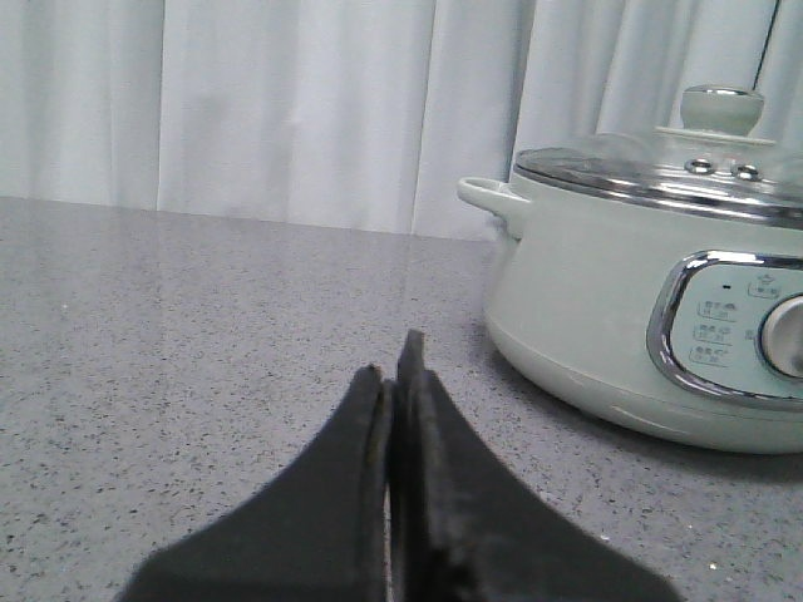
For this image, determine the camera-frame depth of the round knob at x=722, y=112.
36.9 cm.

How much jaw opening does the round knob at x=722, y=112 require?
2.7 cm.

